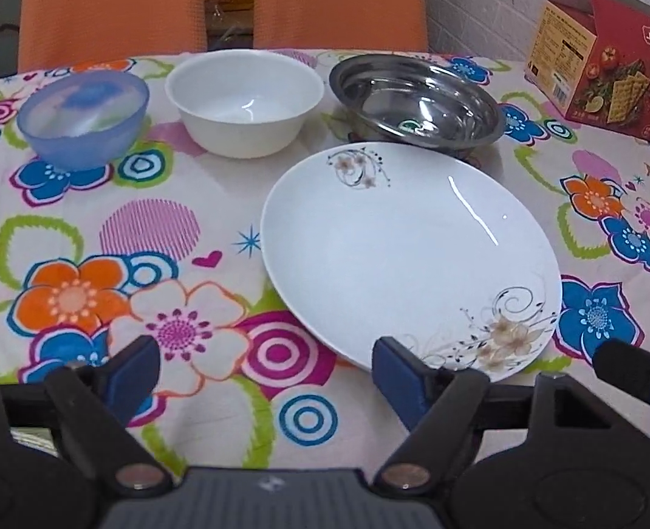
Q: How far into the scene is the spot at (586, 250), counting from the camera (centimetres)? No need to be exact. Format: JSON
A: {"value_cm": 31}
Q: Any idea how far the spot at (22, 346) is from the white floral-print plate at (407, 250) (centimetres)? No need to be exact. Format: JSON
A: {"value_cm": 23}
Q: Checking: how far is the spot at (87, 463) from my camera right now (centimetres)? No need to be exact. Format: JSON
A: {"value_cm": 6}
